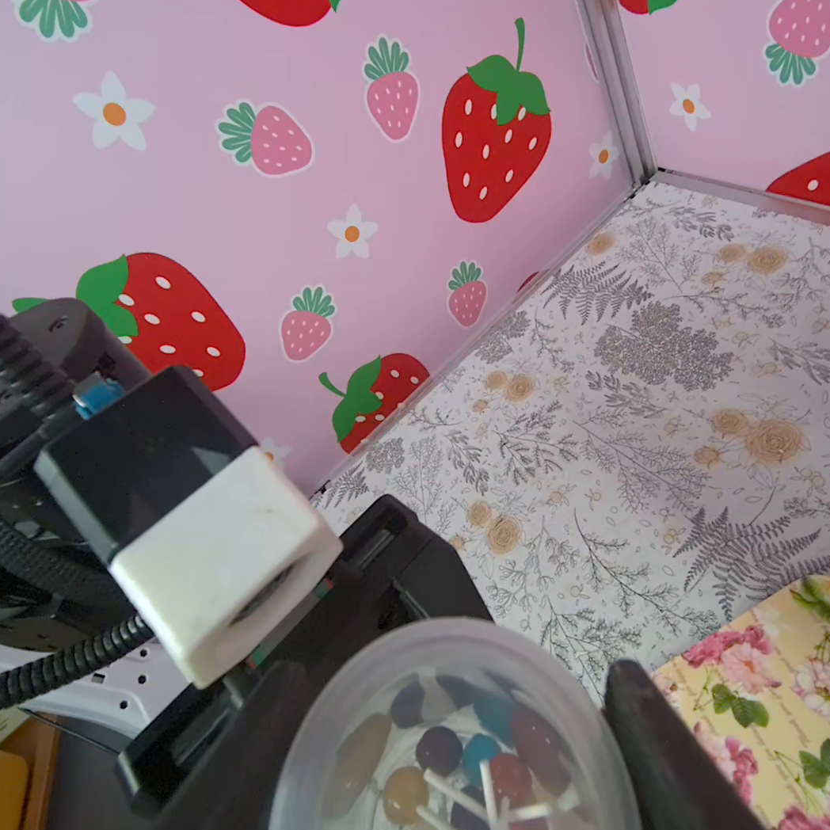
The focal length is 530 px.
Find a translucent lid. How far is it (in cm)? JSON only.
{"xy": [395, 805], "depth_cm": 8.3}
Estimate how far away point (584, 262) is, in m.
0.74
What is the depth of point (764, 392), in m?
0.51
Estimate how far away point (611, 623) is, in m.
0.46
